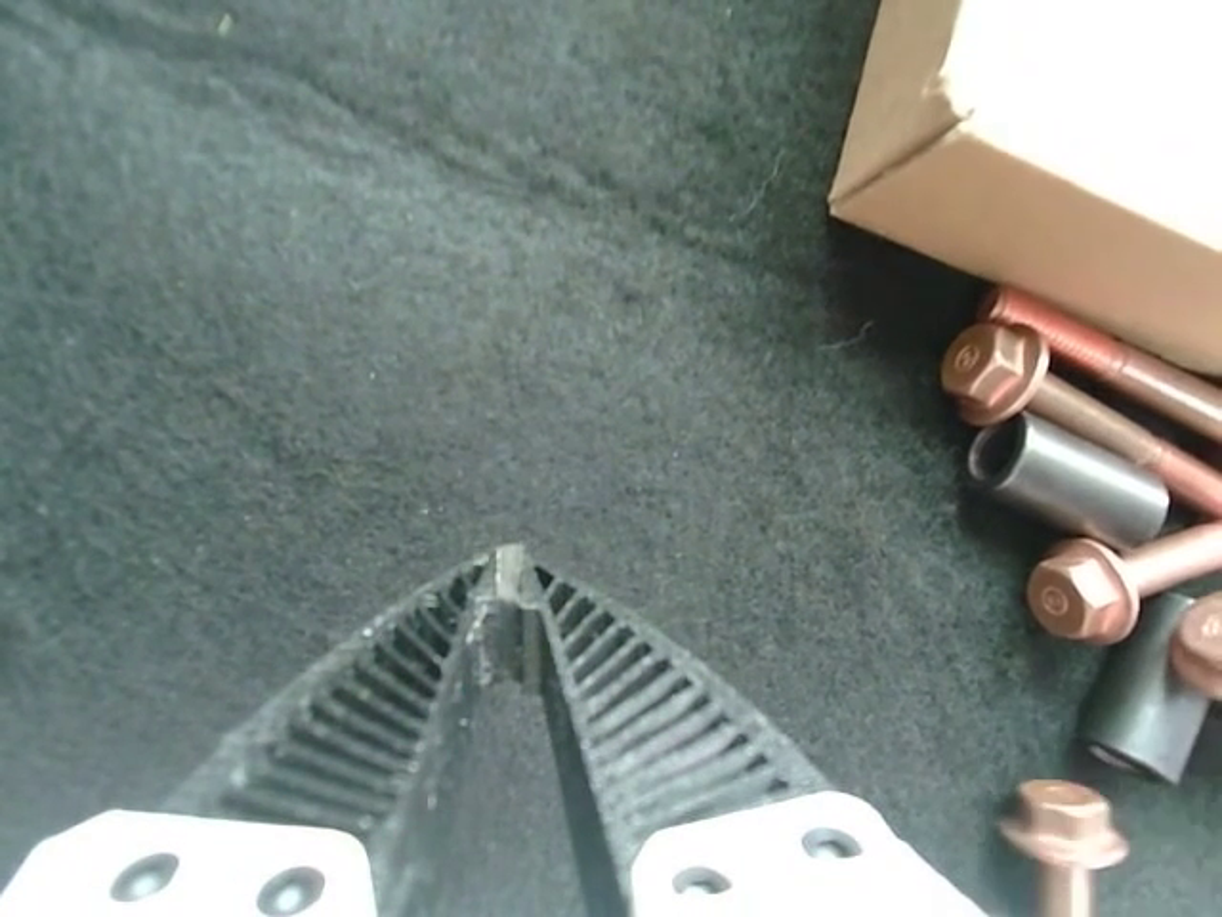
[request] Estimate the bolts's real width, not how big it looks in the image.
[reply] 17 millimeters
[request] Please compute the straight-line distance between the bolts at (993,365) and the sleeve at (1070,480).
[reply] 23 millimeters
